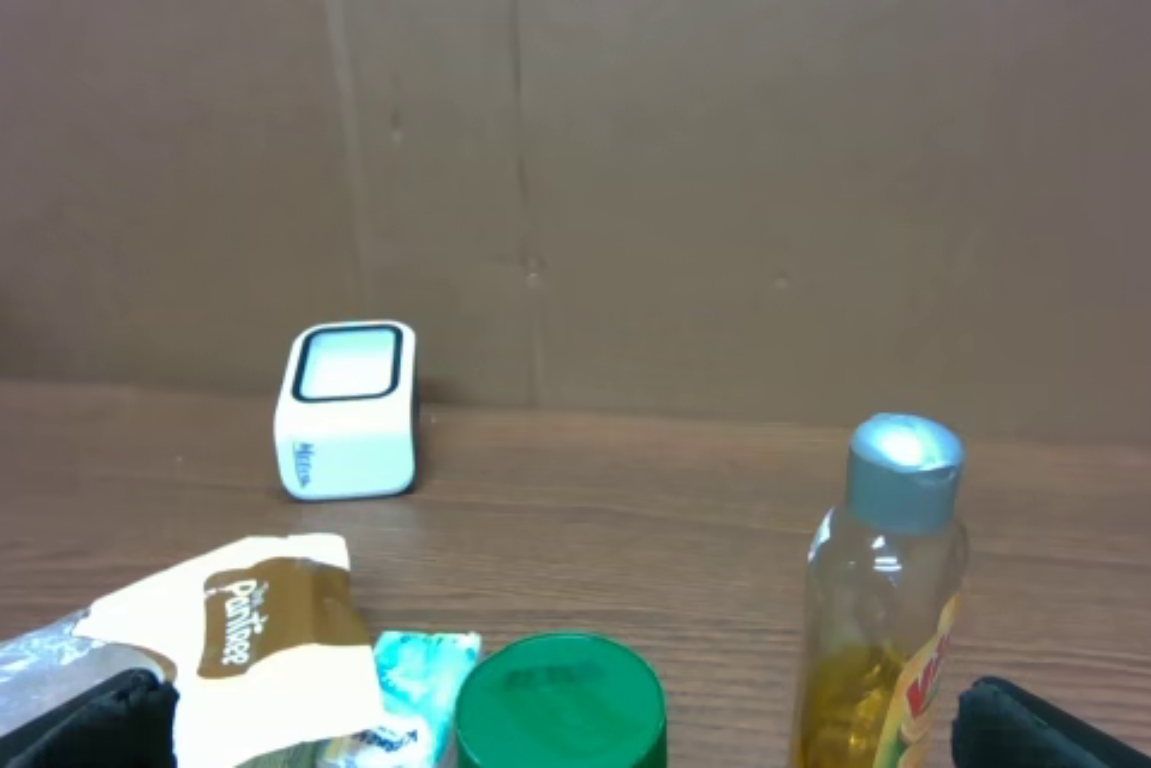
If you read the image row by row starting at the top edge, which of the small oil bottle at (x=890, y=541) or the green-lidded jar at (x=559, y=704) comes up first?
=> The small oil bottle.
Counting pixel columns from the left edge, does the small oil bottle at (x=890, y=541) sit in a higher-numbered column than the white barcode scanner?
=> Yes.
Would a person facing the camera see the green-lidded jar to the left of the white barcode scanner?
=> Yes.
Suppose the frame gets spun around a half turn. Would the green-lidded jar then be to the right or left of the small oil bottle at (x=890, y=541)?
=> Right.
If this picture were rotated 90 degrees counterclockwise, which of the small oil bottle at (x=890, y=541) or the green-lidded jar would be further left?
=> The small oil bottle.
